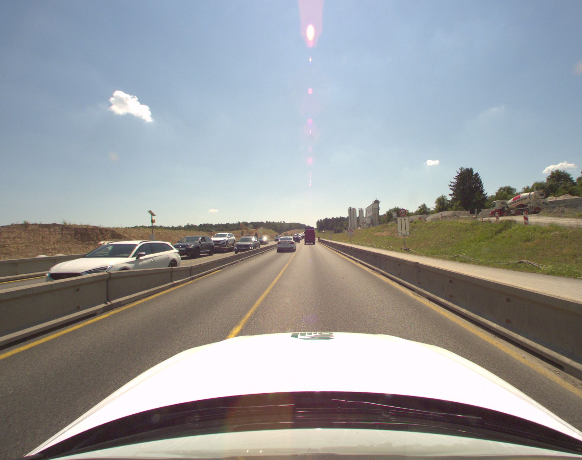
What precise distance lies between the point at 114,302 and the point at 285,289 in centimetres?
398

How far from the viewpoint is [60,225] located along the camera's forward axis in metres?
53.5

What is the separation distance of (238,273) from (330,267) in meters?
4.20

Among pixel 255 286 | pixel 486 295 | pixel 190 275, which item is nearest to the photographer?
pixel 486 295

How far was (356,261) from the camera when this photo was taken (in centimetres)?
1486

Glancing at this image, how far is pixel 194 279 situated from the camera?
9.69 metres

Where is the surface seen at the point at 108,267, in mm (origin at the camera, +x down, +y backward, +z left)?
(1065, -7914, 5249)

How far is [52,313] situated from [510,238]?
2500 cm

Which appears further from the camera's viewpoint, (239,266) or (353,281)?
(239,266)

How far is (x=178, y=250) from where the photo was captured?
11.4m

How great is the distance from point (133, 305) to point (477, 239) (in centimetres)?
2499

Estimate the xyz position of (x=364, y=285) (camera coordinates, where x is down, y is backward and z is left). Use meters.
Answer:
(1.66, -7.75, -2.28)

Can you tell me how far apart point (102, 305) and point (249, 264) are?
9.03 meters

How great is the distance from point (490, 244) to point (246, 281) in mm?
19953

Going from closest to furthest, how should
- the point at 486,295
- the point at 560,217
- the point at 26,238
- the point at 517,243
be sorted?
the point at 486,295
the point at 517,243
the point at 560,217
the point at 26,238

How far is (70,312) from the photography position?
5001mm

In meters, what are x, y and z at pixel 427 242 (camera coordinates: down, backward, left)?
(1.47, -28.54, -15.63)

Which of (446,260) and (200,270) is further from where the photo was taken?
(446,260)

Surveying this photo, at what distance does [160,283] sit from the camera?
779 centimetres

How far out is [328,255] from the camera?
1961cm

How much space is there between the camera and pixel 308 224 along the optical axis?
74.5 metres

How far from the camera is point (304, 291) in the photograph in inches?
282

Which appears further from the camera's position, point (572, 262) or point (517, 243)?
point (517, 243)
